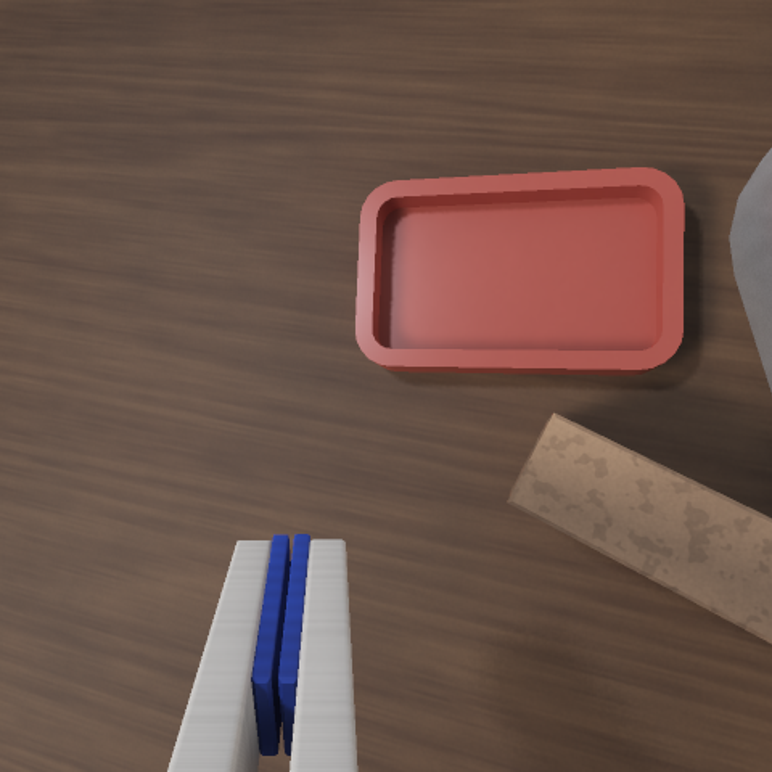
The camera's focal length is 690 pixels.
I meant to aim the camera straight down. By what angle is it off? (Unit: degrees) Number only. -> 12
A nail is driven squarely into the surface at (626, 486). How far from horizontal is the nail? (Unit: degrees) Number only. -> 90
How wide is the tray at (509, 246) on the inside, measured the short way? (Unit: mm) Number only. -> 39
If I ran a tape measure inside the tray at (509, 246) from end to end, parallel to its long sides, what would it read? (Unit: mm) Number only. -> 67
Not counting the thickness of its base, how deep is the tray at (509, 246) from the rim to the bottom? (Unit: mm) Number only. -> 8
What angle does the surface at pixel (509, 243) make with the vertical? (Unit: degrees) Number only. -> 90
